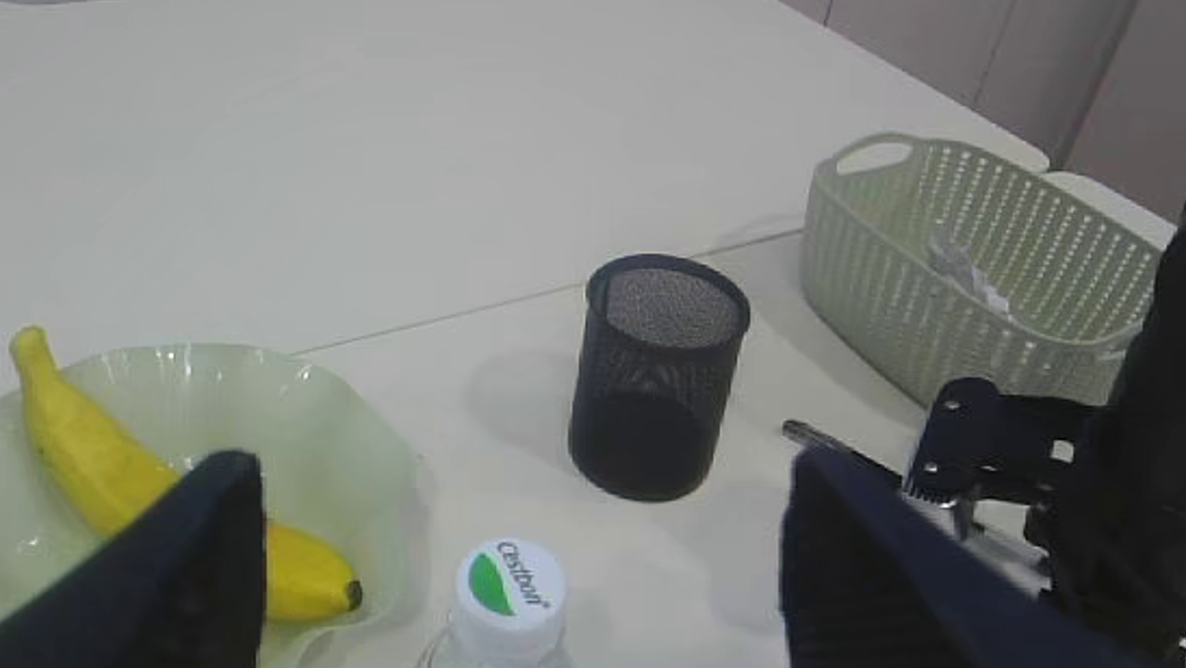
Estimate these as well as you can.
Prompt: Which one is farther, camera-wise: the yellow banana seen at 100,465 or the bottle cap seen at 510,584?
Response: yellow banana

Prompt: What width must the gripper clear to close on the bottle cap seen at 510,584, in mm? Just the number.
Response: 29

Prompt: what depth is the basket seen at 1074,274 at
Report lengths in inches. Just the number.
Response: 27

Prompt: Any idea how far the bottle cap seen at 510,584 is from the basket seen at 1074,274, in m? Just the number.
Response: 0.53

